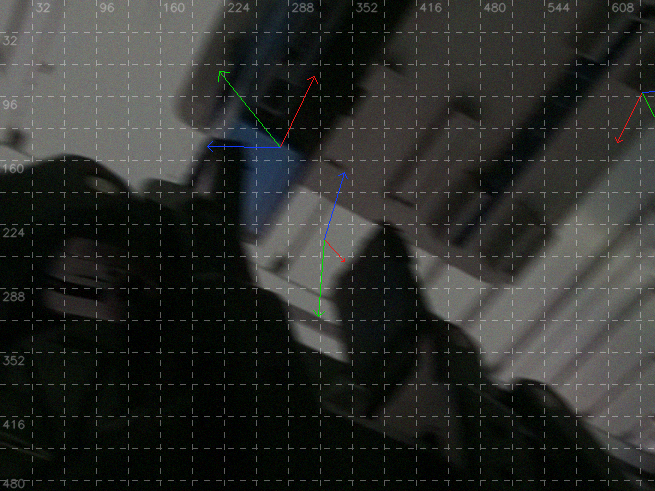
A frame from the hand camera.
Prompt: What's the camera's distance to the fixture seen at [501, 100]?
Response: 32.1 centimeters

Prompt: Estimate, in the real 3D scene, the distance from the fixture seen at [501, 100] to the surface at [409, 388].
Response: 23.8 centimeters

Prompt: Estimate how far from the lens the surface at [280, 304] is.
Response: 9.4 centimeters

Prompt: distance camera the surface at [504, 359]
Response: 41.4 centimeters

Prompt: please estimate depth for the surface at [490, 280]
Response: 37.4 centimeters

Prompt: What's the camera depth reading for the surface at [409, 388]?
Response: 11.5 centimeters

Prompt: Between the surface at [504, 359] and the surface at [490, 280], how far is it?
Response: 6.9 centimeters

